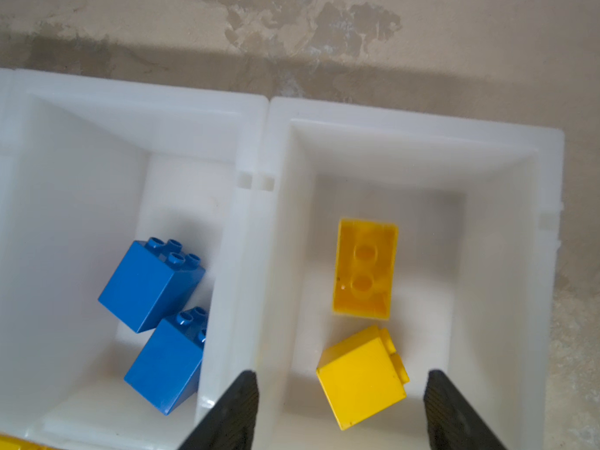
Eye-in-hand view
Direction check: does moving the bigger yellow square brick located at (362,375) to the small blue lego located at (156,278) mean going left or right in the image?
left
To head to the small blue lego located at (156,278), should the bigger yellow square brick located at (362,375) move down or up in the image?
up
Does a forward move of 7 cm leave the gripper's fingertips short of the bigger yellow square brick located at (362,375)? Write 1 for yes and 0 for no.
0
would the gripper's fingertips end up beyond the small blue lego located at (156,278) after going 4 cm forward? Write 1 for yes and 0 for no.
0
